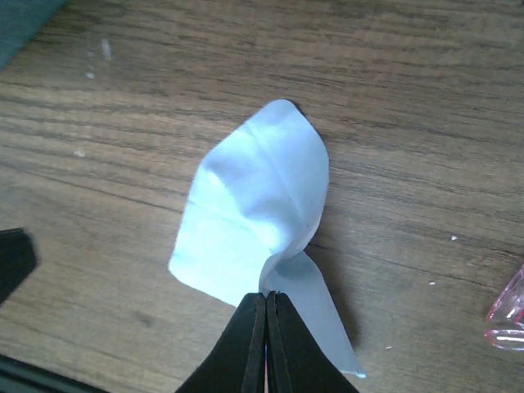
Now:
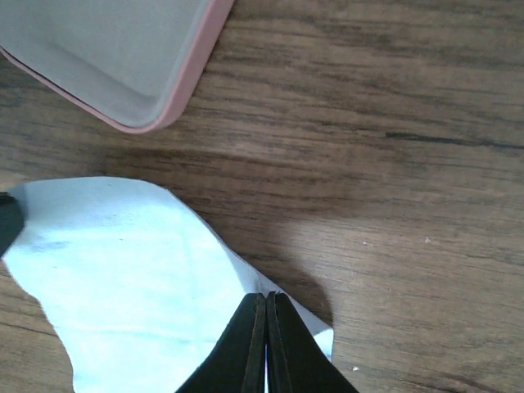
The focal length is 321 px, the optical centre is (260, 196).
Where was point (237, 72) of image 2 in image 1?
out of view
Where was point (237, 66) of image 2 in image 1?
out of view
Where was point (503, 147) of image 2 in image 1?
out of view
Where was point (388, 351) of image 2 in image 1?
[490, 220]
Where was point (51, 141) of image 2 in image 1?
[211, 14]
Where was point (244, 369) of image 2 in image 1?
on the gripper
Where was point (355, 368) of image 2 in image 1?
[455, 238]
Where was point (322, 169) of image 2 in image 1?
[458, 38]
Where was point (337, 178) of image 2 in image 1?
[471, 46]
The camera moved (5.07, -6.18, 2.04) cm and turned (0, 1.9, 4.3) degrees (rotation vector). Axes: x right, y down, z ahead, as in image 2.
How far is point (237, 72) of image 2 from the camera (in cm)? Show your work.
In image 1: out of view, so can't triangulate
Estimated depth ≈ 10.8 cm
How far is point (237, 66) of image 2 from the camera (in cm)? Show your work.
In image 1: out of view, so can't triangulate
Estimated depth ≈ 10.7 cm
